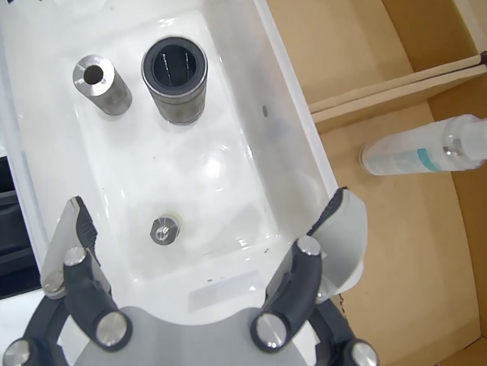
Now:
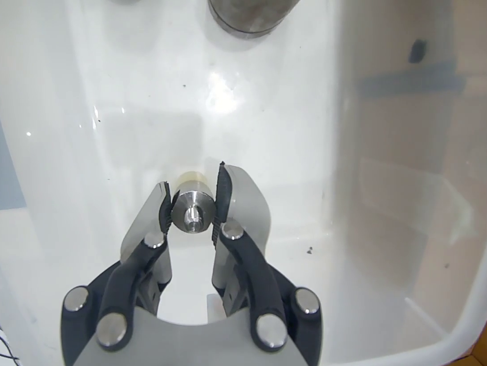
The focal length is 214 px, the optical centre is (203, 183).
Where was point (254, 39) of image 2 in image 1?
[190, 124]
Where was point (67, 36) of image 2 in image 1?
[81, 144]
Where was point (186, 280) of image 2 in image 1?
[181, 303]
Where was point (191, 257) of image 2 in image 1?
[180, 280]
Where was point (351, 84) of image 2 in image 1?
[252, 135]
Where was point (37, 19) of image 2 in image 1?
[63, 137]
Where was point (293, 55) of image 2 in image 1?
[214, 128]
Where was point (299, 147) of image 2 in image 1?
[236, 179]
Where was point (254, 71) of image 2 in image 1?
[194, 141]
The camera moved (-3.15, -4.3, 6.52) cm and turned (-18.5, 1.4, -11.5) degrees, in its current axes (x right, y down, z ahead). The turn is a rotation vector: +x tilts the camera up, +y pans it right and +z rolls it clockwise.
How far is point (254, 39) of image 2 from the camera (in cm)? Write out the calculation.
In image 1: (190, 124)
Lens distortion: too large to triangulate
Depth by eye ~ 13.0 cm
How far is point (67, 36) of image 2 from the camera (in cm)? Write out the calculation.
In image 1: (81, 144)
Lens distortion: too large to triangulate
Depth by eye ~ 12.8 cm
